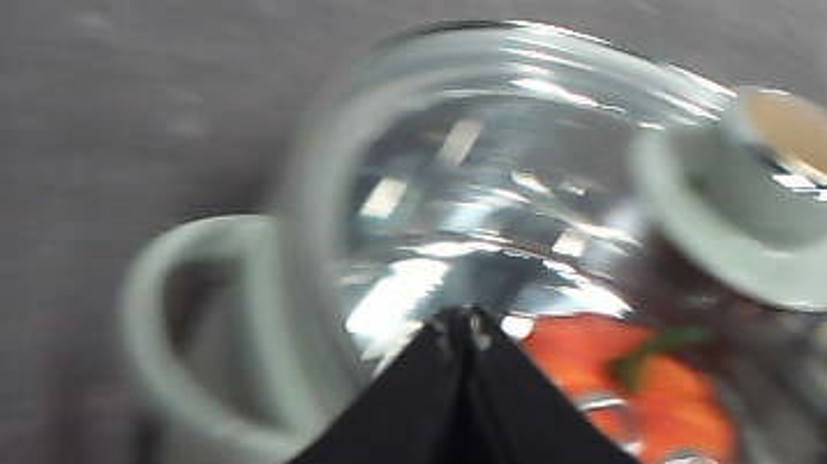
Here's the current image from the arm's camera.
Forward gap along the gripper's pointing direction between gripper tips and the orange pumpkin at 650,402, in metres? 0.163 m or so.
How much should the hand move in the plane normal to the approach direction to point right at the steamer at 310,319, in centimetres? The gripper should go 3.5 cm left and 5.6 cm down.
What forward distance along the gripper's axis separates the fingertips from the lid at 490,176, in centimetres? That'd be 23.1 cm.
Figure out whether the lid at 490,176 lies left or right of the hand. For the lid at 490,176, it's right.
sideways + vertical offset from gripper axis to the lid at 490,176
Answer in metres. In the gripper's own frame, pointing the fingers straight at the lid at 490,176 calls for a shift of 0.011 m right and 0.075 m down.
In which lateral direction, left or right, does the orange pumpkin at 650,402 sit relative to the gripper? The answer is right.
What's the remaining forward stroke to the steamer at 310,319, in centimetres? Something like 10.0 cm.
